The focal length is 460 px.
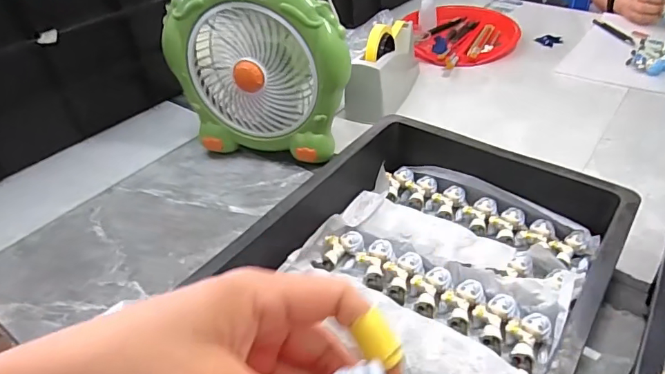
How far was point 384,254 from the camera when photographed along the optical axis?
49.7 cm

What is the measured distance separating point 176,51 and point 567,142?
0.569m

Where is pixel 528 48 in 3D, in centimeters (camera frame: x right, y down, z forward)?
(37.9, -26.6, 86.8)

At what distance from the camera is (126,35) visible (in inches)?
29.31

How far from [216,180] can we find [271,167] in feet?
0.254

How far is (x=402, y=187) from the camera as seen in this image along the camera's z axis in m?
0.591

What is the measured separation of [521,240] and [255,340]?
0.418 m

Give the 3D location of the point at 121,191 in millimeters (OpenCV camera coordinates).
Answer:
(-289, 7, 675)

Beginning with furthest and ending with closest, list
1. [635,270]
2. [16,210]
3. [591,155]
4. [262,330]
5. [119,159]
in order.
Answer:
[119,159] → [16,210] → [591,155] → [635,270] → [262,330]

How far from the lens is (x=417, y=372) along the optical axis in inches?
15.31

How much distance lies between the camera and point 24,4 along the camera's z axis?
0.628m

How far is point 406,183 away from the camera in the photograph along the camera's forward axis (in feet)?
1.901

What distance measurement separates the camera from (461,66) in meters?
0.856

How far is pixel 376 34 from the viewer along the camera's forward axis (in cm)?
72.6

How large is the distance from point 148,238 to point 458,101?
0.519 meters

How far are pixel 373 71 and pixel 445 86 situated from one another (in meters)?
0.179

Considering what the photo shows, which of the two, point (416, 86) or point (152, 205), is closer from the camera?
point (152, 205)

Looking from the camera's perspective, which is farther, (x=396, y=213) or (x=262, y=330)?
(x=396, y=213)

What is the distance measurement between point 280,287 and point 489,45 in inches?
33.15

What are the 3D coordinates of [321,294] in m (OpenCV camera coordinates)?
(-0.004, 0.042, 0.183)

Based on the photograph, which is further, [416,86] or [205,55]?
[416,86]

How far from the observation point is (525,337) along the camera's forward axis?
40.5 centimetres

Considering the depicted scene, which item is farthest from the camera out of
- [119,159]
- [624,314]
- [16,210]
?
[119,159]
